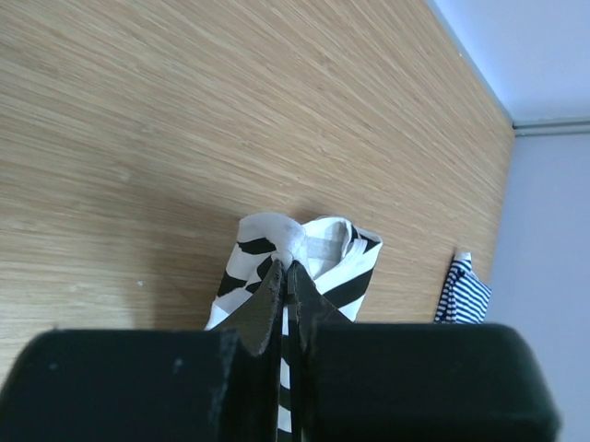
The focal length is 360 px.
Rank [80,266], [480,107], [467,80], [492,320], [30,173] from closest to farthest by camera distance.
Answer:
[30,173] < [80,266] < [467,80] < [480,107] < [492,320]

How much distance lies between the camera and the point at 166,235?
0.251 metres

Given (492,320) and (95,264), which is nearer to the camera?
(95,264)

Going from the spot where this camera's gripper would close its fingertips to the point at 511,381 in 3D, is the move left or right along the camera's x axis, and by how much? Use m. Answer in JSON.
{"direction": "right", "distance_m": 0.022}

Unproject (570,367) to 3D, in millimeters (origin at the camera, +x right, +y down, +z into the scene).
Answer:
(523, 276, 682)

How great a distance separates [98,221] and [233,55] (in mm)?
155

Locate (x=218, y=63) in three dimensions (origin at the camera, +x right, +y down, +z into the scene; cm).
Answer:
(-5.7, -11.8, 26.4)

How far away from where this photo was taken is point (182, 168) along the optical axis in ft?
0.835

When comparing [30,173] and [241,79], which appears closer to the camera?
[30,173]

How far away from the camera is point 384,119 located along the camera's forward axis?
0.423m

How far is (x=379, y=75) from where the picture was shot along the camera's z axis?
0.407m

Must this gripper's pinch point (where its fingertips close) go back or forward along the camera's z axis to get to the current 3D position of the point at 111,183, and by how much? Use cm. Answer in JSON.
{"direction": "forward", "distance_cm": 7.3}

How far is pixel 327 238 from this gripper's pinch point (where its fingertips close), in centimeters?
16.4

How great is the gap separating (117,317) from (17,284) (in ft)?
0.197

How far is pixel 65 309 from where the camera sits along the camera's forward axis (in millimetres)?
212

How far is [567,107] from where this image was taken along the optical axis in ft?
2.321

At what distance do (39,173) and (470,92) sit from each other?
0.614 m

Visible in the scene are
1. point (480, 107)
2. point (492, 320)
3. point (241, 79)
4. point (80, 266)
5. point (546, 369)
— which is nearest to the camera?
point (80, 266)

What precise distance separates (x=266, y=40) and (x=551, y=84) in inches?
23.78

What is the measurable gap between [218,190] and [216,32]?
4.49 inches

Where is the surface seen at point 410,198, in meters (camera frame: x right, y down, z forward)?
(0.154, -0.033, 0.486)

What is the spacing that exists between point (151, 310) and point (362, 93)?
298 mm

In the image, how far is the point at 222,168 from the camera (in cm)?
27.7

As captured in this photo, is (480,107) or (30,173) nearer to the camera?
(30,173)

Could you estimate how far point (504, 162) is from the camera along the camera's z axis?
0.755 m

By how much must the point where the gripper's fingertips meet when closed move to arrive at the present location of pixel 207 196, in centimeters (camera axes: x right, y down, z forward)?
(-6.2, -3.8, 12.1)

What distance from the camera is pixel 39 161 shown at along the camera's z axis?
19.5 cm
